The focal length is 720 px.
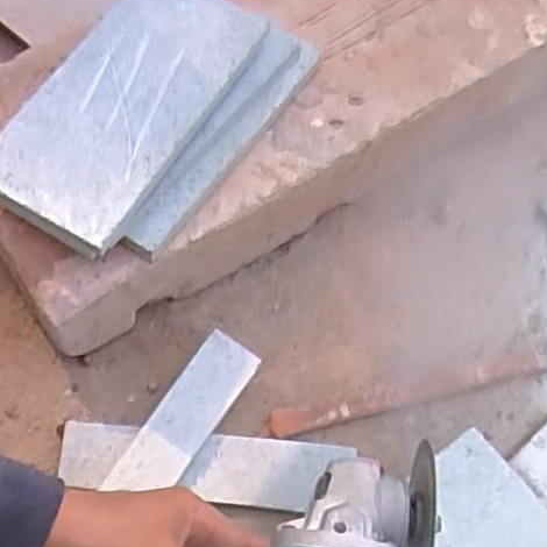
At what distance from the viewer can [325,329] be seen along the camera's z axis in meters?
0.560

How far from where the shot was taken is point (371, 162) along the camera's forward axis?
55.7 centimetres

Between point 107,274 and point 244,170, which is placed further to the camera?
point 244,170

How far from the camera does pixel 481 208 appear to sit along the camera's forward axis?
24.66 inches

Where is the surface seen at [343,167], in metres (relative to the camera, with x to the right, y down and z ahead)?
(0.047, -0.075, 0.523)

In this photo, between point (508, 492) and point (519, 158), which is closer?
point (508, 492)

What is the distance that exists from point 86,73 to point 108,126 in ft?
0.134

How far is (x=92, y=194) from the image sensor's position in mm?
419

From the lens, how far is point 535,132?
65.8cm

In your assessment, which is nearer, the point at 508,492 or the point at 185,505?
the point at 185,505

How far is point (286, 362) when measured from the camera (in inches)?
21.43

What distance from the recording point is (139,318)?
1.744ft

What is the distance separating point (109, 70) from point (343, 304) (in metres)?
0.251

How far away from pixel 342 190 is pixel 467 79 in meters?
0.115

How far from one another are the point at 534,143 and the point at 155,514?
1.494 feet

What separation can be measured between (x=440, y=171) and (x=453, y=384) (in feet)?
0.599

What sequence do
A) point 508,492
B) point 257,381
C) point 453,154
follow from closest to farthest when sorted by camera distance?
point 508,492 < point 257,381 < point 453,154

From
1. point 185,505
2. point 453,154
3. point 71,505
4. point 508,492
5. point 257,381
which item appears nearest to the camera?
point 71,505

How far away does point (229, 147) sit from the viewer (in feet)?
1.556

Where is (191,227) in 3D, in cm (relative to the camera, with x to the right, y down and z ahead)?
(-5.4, -3.0, 46.0)

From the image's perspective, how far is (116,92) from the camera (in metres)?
0.447

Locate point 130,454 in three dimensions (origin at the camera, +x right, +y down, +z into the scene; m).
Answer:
(-0.096, 0.121, 0.468)

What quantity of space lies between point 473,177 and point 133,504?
0.398 meters
